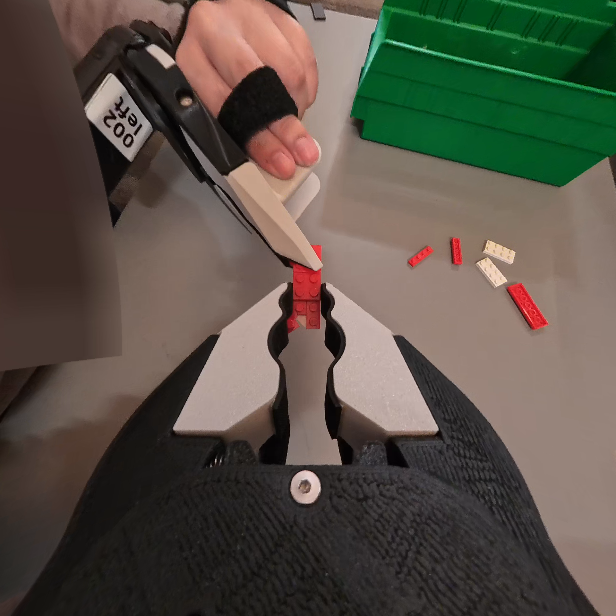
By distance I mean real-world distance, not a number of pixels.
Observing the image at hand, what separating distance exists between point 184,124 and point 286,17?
8.9 cm

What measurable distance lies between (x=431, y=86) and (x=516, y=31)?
0.230 m

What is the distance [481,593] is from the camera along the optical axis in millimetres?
38

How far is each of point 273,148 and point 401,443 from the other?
0.468ft

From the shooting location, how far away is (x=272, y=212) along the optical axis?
0.133 meters

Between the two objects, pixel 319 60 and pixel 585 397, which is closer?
pixel 585 397

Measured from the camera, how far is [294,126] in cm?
13.3

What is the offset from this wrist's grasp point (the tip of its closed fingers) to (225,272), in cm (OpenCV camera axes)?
(-8.3, -2.3, 10.7)

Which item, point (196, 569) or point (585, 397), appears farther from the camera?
point (585, 397)

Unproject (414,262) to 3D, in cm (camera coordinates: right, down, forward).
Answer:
(11.2, -4.8, 27.3)

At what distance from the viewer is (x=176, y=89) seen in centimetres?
12.0

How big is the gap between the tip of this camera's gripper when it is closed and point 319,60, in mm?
431

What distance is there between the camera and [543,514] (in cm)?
20.5

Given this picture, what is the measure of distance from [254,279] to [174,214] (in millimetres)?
119

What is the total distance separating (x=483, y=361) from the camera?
245mm

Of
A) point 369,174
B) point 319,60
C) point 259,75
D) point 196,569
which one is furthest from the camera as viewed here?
point 319,60

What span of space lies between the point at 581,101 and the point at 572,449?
317 mm

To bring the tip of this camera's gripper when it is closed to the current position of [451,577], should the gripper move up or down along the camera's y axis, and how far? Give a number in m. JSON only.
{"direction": "down", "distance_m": 0.055}

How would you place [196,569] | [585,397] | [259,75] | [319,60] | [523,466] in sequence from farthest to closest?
[319,60], [585,397], [523,466], [259,75], [196,569]

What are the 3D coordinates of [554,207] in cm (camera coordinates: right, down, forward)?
(30.2, -12.4, 31.7)

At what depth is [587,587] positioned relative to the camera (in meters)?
0.191

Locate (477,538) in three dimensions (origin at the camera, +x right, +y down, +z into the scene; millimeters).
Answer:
(29, 39, 44)

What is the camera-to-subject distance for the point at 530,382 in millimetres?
241

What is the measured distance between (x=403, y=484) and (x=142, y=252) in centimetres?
29.6

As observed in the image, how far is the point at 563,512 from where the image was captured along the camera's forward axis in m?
0.207

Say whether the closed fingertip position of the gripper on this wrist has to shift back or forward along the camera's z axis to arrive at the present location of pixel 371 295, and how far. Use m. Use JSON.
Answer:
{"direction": "forward", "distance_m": 0.109}

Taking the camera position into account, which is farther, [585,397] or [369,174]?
[369,174]
